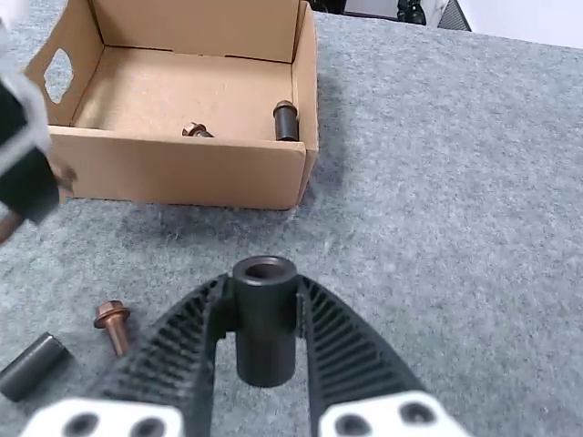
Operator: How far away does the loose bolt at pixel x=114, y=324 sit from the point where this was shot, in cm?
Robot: That's 23.2cm.
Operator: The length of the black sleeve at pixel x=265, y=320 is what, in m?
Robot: Roughly 0.043m.
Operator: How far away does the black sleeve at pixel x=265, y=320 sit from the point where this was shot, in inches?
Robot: Close to 4.8in.
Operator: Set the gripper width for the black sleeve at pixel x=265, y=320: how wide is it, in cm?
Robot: I'd estimate 1.8cm.
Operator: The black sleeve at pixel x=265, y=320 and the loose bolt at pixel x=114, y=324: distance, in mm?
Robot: 145mm
